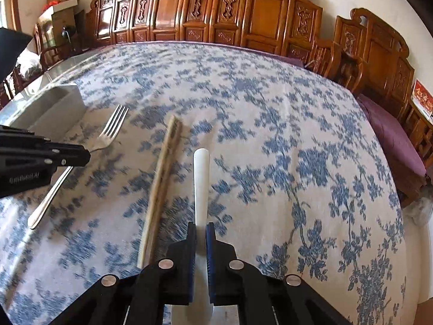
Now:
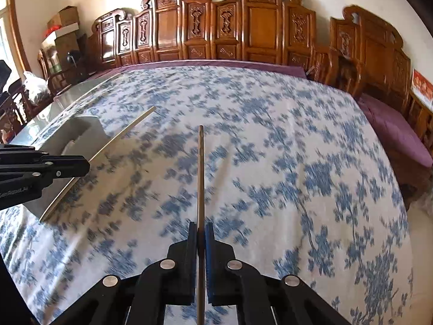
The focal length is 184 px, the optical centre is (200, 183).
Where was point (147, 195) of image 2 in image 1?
[116, 169]
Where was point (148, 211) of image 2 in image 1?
[115, 186]
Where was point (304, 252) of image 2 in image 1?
[294, 249]
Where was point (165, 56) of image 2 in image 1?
[161, 36]
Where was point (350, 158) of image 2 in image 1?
[348, 150]
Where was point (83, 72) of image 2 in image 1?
[76, 47]
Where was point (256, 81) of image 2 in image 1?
[252, 63]
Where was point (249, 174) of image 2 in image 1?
[235, 152]
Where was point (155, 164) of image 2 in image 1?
[130, 136]
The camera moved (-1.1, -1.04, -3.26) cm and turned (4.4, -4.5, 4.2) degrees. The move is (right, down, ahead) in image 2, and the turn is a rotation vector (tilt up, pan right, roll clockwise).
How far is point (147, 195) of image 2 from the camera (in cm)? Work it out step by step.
In image 1: (116, 169)
Lens distortion: too large to triangulate
Depth by eye ≈ 23.1 cm
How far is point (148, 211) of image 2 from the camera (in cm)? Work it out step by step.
In image 1: (115, 186)
Lens distortion: too large to triangulate
Depth by eye ≈ 21.5 cm
